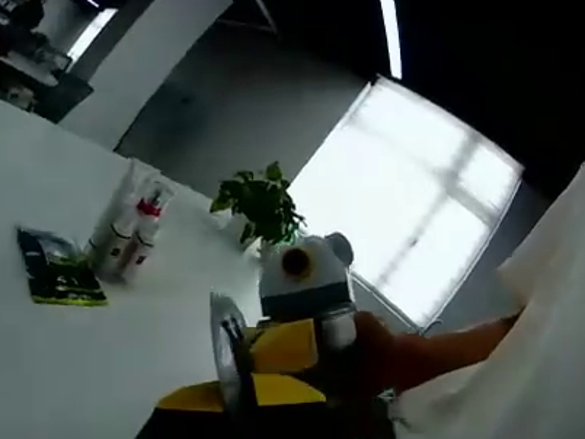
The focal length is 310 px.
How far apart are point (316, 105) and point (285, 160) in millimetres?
697

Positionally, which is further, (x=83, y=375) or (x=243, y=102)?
(x=243, y=102)

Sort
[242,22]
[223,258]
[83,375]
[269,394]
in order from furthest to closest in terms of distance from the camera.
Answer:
[242,22]
[223,258]
[83,375]
[269,394]

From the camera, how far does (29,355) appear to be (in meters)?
0.192

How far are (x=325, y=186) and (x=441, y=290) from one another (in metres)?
1.424

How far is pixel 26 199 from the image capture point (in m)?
0.391

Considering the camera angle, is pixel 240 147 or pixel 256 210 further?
pixel 240 147

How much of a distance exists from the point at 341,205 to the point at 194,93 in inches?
91.64

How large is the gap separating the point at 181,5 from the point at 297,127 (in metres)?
1.870

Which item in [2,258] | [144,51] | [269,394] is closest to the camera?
[269,394]

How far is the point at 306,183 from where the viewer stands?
9.603 ft

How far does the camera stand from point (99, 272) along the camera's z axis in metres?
0.396

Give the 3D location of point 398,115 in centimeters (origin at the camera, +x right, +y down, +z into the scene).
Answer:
(107.0, -101.5, 278.8)

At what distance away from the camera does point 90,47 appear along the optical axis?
2.439 m

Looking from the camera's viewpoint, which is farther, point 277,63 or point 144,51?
point 277,63

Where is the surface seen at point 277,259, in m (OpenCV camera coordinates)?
(-0.013, 0.033, 0.256)

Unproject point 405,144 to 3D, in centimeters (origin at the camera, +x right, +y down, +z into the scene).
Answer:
(108.6, -70.3, 271.4)

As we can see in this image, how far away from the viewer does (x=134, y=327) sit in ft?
1.200

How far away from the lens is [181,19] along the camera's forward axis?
2.659m

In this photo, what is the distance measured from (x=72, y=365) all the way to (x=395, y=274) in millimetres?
2579

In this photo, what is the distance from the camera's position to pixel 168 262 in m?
0.644

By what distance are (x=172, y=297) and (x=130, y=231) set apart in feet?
0.563

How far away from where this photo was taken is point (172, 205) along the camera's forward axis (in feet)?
3.648
